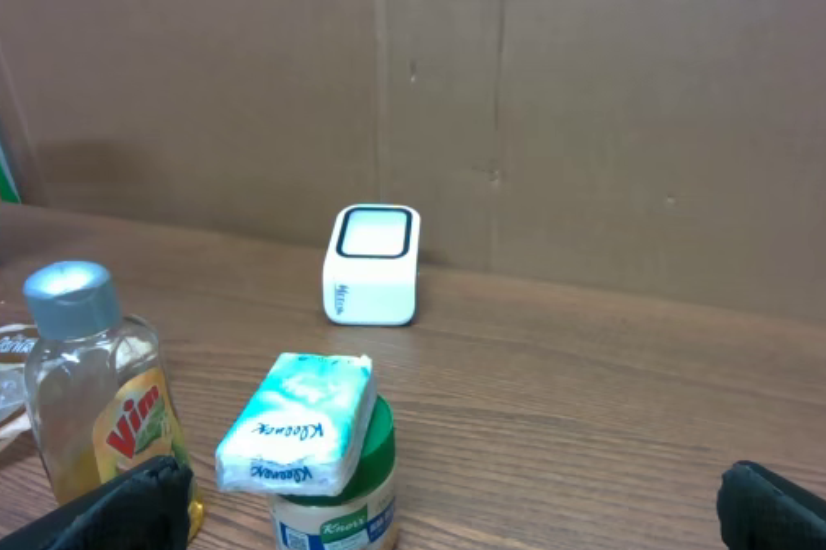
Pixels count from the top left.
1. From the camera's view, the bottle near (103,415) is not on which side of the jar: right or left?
right
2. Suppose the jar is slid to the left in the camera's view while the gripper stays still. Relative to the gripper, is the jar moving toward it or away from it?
away from it
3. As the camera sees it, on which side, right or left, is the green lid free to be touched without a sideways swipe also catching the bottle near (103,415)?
right
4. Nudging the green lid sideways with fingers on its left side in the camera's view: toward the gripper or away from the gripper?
toward the gripper
